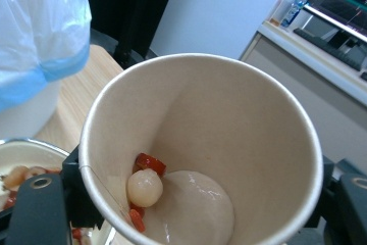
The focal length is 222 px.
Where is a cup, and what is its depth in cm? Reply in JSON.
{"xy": [238, 127], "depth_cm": 11.1}
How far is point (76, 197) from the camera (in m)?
0.072
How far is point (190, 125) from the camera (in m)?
0.132
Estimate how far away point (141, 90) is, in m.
0.096
